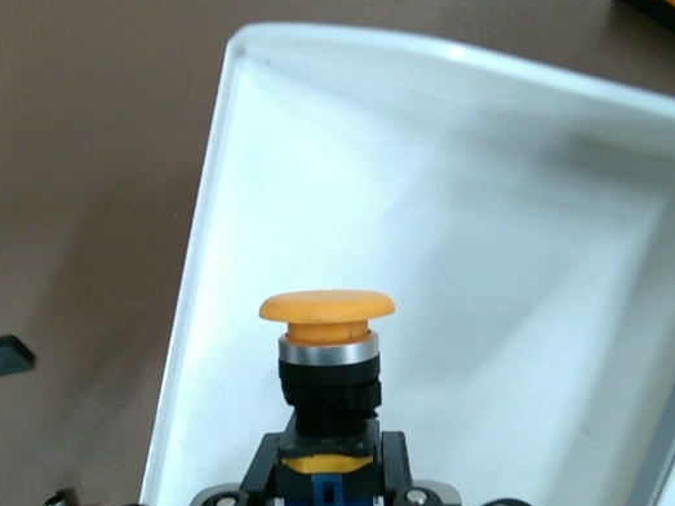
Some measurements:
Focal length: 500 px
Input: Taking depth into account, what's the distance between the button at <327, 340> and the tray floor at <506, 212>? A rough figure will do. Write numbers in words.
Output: Twelve centimetres.
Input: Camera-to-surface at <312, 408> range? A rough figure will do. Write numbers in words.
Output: Fourteen centimetres.
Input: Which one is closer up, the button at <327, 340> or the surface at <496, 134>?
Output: The button at <327, 340>.
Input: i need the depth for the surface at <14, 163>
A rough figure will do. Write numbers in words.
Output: Forty-five centimetres.
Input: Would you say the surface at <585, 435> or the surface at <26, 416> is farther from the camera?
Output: The surface at <26, 416>.
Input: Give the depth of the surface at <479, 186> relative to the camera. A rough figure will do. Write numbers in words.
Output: Twenty-two centimetres.
